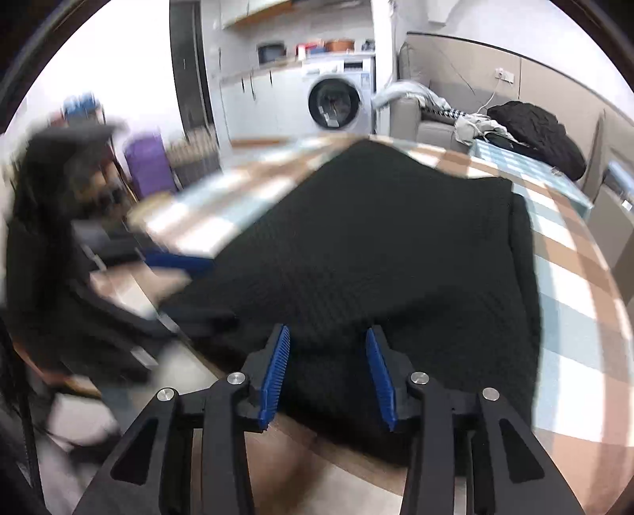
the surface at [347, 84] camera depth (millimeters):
1509
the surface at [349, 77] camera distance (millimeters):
1494
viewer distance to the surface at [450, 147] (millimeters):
1301
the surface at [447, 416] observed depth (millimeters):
52
